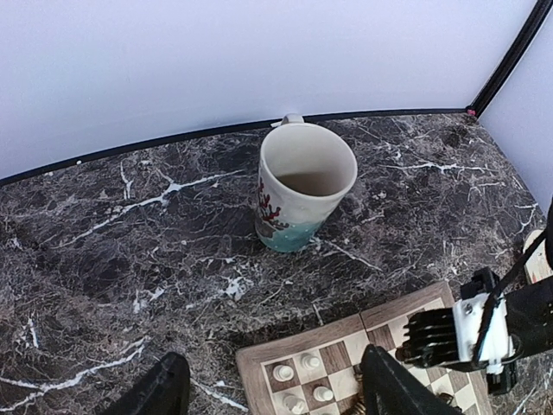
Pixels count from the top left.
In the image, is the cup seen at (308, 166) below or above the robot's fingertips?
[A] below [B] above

[B]

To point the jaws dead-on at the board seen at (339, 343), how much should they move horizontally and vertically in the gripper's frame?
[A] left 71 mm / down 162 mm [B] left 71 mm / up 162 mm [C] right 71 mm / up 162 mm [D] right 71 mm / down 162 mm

[D]

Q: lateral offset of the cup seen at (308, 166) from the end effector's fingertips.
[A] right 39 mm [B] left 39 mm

[A]

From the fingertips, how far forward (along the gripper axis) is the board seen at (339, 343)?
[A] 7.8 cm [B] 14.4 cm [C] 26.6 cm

[B]

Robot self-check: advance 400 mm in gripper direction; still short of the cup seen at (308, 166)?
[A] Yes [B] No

[B]

